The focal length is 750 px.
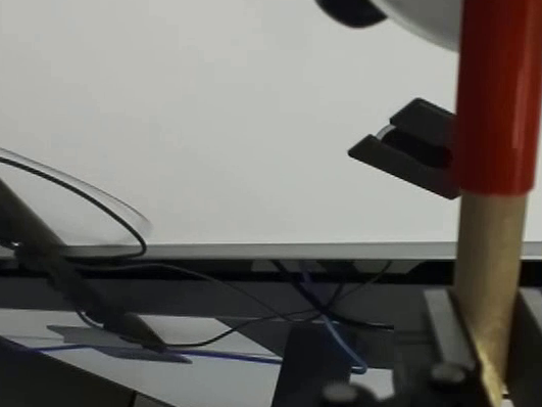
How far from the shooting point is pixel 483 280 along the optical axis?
0.488ft

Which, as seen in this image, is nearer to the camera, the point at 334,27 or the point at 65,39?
the point at 334,27

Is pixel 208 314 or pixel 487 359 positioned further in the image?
pixel 208 314

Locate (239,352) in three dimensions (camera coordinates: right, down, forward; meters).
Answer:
(-0.040, 0.193, 0.967)

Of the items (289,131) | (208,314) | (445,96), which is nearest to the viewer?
(445,96)

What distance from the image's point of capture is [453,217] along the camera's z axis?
47.9 cm

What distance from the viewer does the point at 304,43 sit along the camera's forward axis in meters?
0.357

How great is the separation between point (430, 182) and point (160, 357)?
29.29 inches

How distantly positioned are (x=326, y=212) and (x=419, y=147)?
0.118 meters

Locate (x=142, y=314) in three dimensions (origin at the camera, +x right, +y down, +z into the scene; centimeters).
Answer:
(-14.3, 12.5, 85.3)

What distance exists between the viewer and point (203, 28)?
0.367 metres

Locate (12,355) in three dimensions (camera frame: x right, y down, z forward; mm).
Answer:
(-434, 258, 1301)

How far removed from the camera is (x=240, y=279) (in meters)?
0.740

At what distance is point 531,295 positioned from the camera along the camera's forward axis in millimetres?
157

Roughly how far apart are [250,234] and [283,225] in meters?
0.040

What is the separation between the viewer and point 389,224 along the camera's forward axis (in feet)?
1.675

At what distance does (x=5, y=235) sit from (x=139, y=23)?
0.362m

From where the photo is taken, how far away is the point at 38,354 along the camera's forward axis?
1.341m

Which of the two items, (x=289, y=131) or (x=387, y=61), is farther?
(x=289, y=131)

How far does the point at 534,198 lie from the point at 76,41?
0.269 metres

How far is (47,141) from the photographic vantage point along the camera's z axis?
0.521 m

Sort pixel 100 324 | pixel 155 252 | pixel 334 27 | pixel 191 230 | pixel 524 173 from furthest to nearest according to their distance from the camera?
1. pixel 100 324
2. pixel 155 252
3. pixel 191 230
4. pixel 334 27
5. pixel 524 173

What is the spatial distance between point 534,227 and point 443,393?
377mm
